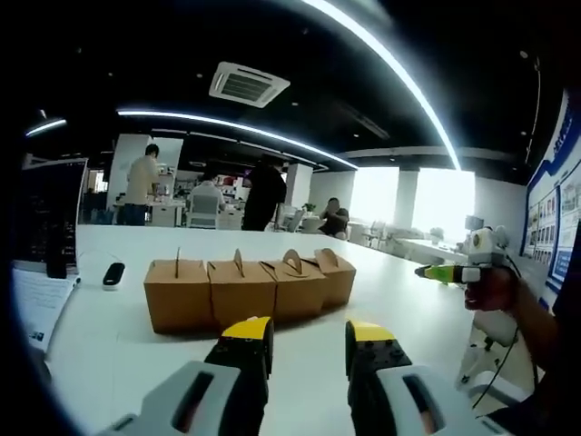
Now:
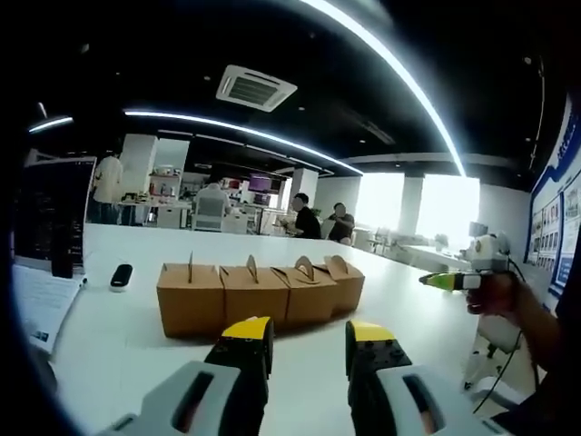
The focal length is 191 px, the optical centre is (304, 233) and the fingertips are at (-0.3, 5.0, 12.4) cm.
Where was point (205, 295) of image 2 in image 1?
[192, 290]
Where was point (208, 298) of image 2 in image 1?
[195, 293]
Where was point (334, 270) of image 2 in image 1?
[324, 263]
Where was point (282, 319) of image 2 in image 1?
[271, 312]
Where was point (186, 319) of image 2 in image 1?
[174, 314]
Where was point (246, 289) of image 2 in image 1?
[232, 283]
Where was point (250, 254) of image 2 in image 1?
[237, 248]
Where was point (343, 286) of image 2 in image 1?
[333, 279]
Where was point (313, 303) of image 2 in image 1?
[302, 297]
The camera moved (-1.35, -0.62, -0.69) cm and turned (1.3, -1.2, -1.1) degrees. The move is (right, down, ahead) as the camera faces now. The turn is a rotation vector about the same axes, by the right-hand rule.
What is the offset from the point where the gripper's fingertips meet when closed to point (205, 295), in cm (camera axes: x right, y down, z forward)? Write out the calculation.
Match in image 1: (192, 290)
Lens distortion: too large to triangulate
Estimated depth ≈ 22.0 cm
Right of the camera ≈ -13.1 cm
Down from the camera ≈ 8.3 cm
Offset = (right, down, depth) - fingertips = (-13.1, 8.3, 22.0) - (-0.3, 5.0, 12.4) = (-12.8, 3.3, 9.6) cm
Between the fingers? no
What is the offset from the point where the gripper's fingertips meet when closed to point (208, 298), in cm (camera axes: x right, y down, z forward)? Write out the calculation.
Match in image 1: (195, 293)
Lens distortion: too large to triangulate
Estimated depth ≈ 22.2 cm
Right of the camera ≈ -12.9 cm
Down from the camera ≈ 8.7 cm
Offset = (right, down, depth) - fingertips = (-12.9, 8.7, 22.2) - (-0.3, 5.0, 12.4) = (-12.6, 3.7, 9.8) cm
Between the fingers? no
